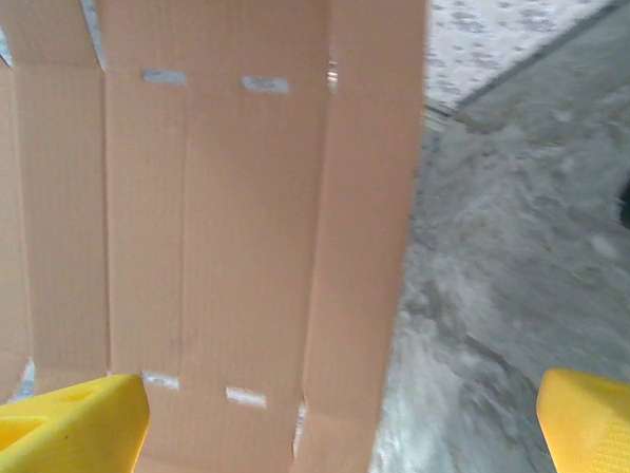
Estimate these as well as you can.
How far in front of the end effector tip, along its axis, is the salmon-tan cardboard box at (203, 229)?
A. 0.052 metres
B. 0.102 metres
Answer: B
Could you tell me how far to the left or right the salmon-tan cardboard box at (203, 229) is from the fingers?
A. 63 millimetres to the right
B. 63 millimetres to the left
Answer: B
